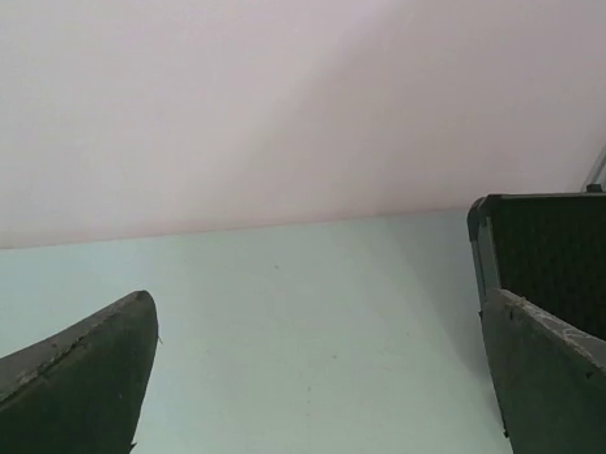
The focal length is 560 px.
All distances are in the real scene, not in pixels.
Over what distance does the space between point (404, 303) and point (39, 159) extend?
0.477 metres

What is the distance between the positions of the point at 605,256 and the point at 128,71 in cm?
59.1

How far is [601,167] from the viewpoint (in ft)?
3.231

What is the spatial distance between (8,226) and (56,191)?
76mm

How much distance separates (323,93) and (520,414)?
63.9 centimetres

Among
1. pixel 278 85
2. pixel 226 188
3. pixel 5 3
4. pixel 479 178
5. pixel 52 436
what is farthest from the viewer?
pixel 479 178

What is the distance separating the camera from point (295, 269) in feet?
2.471

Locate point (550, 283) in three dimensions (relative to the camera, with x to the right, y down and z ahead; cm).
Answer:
(28.2, 6.5, 62.4)

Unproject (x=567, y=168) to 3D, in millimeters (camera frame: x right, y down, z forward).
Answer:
(467, -103, 970)

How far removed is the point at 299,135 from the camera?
2.457ft

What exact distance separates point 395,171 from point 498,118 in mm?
178

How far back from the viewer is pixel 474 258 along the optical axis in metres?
0.637

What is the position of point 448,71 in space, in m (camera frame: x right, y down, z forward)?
(0.200, -0.213, 0.761)

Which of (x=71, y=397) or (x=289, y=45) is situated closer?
(x=71, y=397)

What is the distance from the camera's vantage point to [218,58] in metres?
0.648

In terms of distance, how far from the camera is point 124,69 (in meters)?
0.624

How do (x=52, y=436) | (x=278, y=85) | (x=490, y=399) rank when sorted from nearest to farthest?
1. (x=52, y=436)
2. (x=490, y=399)
3. (x=278, y=85)

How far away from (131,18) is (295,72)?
19.9cm

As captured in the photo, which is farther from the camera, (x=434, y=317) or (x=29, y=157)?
(x=434, y=317)

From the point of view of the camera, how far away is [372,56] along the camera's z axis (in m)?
0.711

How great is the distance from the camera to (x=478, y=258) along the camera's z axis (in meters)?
0.633

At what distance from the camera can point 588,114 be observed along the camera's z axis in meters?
0.899

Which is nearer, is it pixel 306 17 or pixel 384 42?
pixel 306 17
